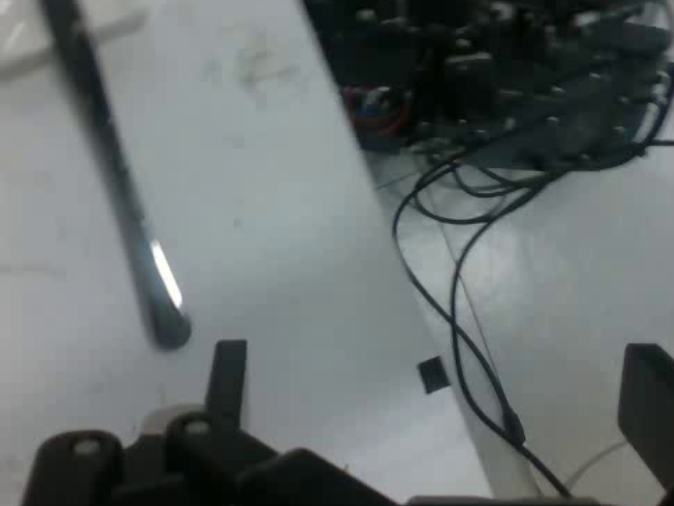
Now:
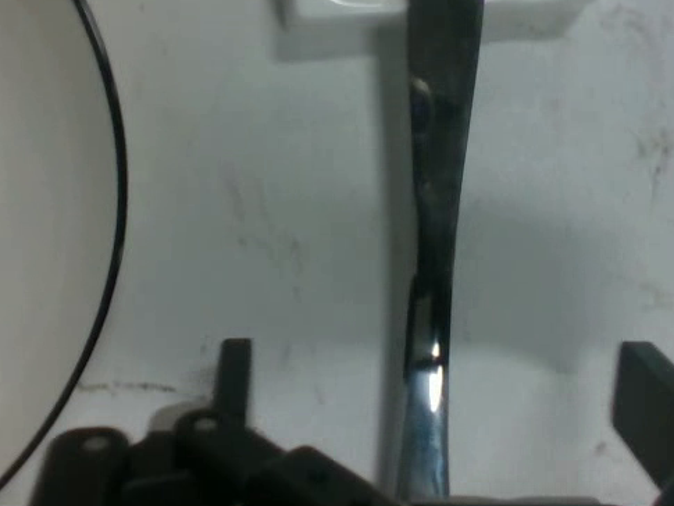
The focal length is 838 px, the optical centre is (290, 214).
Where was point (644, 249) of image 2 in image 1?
[222, 120]
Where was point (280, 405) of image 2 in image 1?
[65, 256]
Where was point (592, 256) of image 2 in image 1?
[198, 132]
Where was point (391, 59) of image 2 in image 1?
[59, 63]
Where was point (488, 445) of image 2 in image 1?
[178, 241]
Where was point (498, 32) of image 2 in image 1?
[109, 34]
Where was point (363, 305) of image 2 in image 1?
[90, 193]
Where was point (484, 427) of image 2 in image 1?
[173, 233]
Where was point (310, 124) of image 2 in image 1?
[29, 109]
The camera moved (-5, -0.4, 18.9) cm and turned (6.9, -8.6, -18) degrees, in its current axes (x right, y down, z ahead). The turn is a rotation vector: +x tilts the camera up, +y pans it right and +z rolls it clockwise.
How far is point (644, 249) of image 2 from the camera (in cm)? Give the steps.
Same point in image 1: (222, 120)
Lens distortion: small
Corrected for the turn = (222, 120) rotated by (-6.9, 8.6, 18) degrees = (363, 223)
Parallax in x = 363 - 644 = -281 px
Pixels from centre = 363 - 290 = 73 px
Depth = (focal length * move right - pixels from centre * move ahead) / parallax = (838 * (-5) - 73 * 18.9) / (-281) = (-4190 - 1379.7) / (-281) = -5569.7 / (-281) = 19.8 cm
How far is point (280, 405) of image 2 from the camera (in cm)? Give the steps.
Same point in image 1: (65, 256)
Lens distortion: small
Corrected for the turn = (65, 256) rotated by (-6.9, 8.6, 18) degrees = (175, 303)
Parallax in x = 175 - 280 = -105 px
Pixels from centre = 175 - 290 = -115 px
Depth = (focal length * move right - pixels from centre * move ahead) / parallax = (838 * (-5) - (-115) * 18.9) / (-105) = (-4190 - (-2173.5)) / (-105) = -2016.5 / (-105) = 19.2 cm
